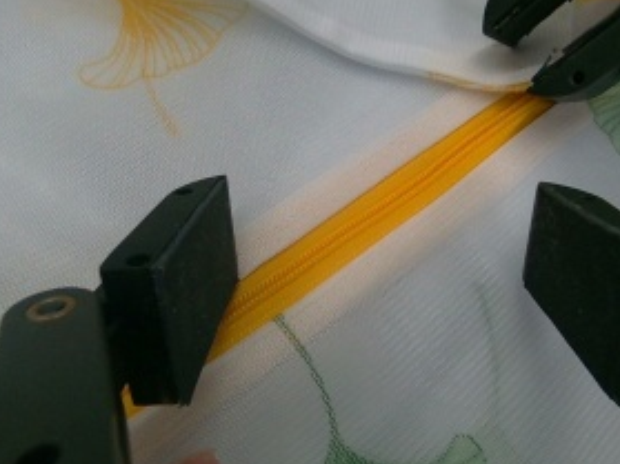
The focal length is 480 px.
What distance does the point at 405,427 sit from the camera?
9.8 cm

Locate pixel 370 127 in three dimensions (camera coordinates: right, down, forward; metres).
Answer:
(0.016, -0.027, 0.123)

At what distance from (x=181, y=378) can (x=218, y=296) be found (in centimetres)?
1.8

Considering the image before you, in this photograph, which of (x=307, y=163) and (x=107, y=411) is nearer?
(x=107, y=411)

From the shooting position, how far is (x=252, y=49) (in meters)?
0.12

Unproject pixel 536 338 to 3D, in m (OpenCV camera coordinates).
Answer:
(0.052, 0.024, 0.106)

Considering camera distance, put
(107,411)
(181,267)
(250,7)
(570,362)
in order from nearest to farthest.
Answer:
(107,411) < (181,267) < (570,362) < (250,7)

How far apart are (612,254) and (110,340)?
0.07 metres

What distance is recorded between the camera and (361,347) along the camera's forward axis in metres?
0.10

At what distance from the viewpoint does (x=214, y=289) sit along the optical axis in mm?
86

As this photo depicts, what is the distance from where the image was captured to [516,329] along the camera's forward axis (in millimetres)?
106

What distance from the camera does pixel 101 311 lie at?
6.7cm

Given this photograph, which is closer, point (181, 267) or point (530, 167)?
point (181, 267)

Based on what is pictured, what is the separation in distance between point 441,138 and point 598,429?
7.7cm

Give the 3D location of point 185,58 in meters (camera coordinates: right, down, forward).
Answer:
(-0.031, -0.044, 0.122)

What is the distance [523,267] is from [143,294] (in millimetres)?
82

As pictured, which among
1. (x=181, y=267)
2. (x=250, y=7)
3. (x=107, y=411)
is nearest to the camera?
(x=107, y=411)

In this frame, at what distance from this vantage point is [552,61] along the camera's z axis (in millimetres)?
123

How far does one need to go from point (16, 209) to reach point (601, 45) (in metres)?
0.14

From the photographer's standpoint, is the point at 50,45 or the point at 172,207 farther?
the point at 50,45

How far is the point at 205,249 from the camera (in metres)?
0.08

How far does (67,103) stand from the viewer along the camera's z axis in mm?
118
